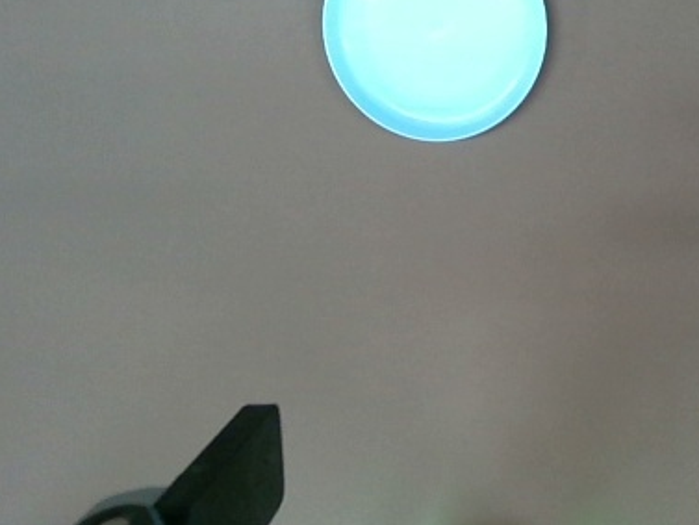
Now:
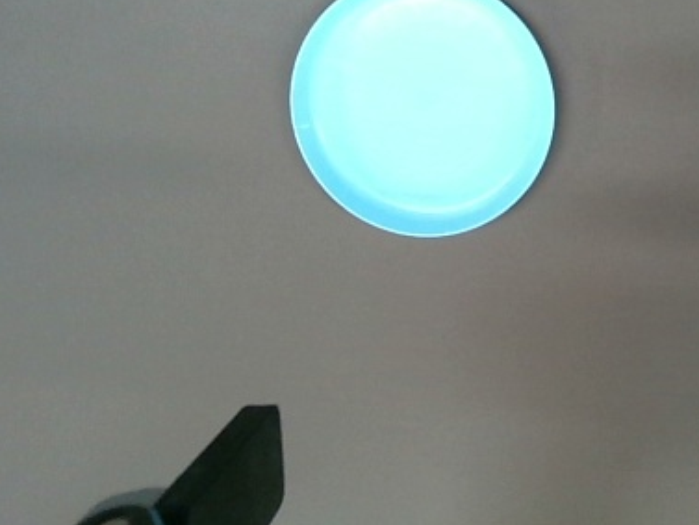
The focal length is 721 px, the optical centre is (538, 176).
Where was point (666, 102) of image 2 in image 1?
[643, 18]
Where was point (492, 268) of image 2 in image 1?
[497, 170]
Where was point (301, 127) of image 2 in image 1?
[331, 47]
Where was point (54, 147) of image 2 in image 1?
[122, 76]
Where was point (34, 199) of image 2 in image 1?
[105, 122]
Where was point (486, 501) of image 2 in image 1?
[498, 386]
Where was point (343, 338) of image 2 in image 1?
[370, 238]
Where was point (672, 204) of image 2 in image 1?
[651, 109]
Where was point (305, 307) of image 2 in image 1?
[336, 211]
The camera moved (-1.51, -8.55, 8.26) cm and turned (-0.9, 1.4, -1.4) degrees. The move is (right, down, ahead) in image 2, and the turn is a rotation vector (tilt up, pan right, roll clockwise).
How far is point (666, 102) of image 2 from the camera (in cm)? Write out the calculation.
In image 1: (643, 18)
Lens distortion: small
Corrected for the turn = (643, 18) rotated by (0.9, -1.4, 1.4) degrees = (629, 9)
Shift in y = 9 - 102 = -93 px
Pixels from centre = 9 - 176 = -167 px
Depth = (focal length × move down - pixels from centre × move ahead) / shift = (721 × (-8.55) - (-167) × 8.26) / (-93) = (-6164.55 - (-1379.42)) / (-93) = -4785.13 / (-93) = 51.5 cm
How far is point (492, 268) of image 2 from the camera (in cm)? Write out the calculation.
In image 1: (497, 170)
Lens distortion: small
Corrected for the turn = (497, 170) rotated by (0.9, -1.4, 1.4) degrees = (480, 157)
Shift in y = 157 - 268 = -111 px
Pixels from centre = 157 - 176 = -19 px
Depth = (focal length × move down - pixels from centre × move ahead) / shift = (721 × (-8.55) - (-19) × 8.26) / (-111) = (-6164.55 - (-156.94)) / (-111) = -6007.61 / (-111) = 54.1 cm
